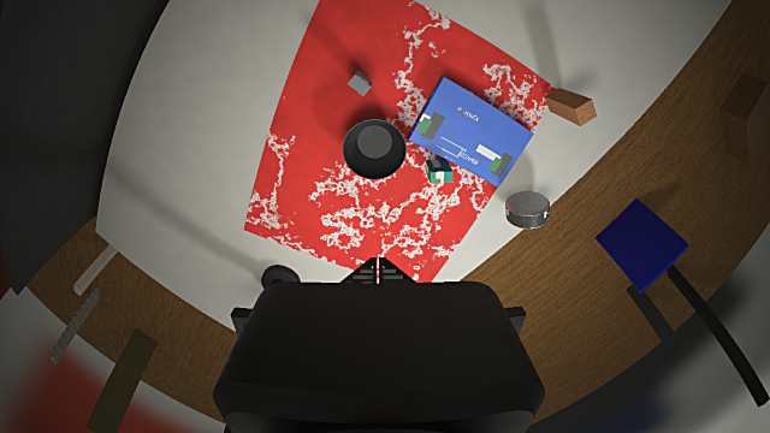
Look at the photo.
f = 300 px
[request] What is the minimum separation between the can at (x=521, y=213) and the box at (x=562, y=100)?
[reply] 15.3 cm
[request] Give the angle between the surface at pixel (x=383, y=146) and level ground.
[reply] 2 degrees
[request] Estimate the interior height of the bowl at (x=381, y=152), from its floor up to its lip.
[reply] 4.5 cm
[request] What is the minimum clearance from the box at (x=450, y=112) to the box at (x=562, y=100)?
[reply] 5.6 cm
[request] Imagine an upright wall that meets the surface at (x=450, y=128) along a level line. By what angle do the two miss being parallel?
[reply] 90 degrees
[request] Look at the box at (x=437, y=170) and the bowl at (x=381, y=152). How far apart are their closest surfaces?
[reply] 4.4 cm
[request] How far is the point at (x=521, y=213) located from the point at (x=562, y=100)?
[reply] 20.7 cm
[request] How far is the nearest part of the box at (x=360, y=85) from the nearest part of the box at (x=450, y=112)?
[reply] 9.1 cm
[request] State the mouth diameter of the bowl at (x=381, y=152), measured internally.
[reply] 9.6 cm
